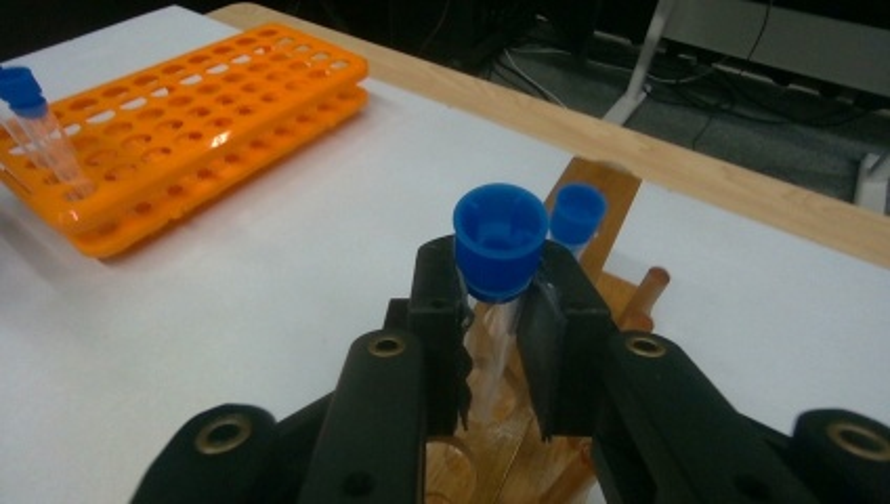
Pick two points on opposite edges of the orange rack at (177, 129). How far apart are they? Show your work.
Actual size ~ 23.7 cm
Edge pixels: (30, 205), (346, 53)
Size in the image = sqrt((346 - 30)**2 + (205 - 53)**2) = 351 px
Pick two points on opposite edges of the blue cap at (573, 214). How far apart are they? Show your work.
Actual size ~ 1.5 cm
Edge pixels: (554, 204), (597, 226)
Size in the image = sqrt((597 - 554)**2 + (226 - 204)**2) = 48 px
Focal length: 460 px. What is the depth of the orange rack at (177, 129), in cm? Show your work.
Depth = focal length * actual size / size in the image = 460 * 23.7 / 351 = 31.1 cm
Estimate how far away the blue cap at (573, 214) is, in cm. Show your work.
Depth = focal length * actual size / size in the image = 460 * 1.5 / 48 = 14.4 cm
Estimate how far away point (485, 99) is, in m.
0.47
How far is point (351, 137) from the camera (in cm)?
38.0
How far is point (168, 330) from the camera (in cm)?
25.1
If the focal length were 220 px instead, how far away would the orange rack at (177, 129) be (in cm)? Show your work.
Depth = focal length * actual size / size in the image = 220 * 23.7 / 351 = 14.9 cm
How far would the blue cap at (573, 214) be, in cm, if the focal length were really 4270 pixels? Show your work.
Depth = focal length * actual size / size in the image = 4270 * 1.5 / 48 = 133.4 cm
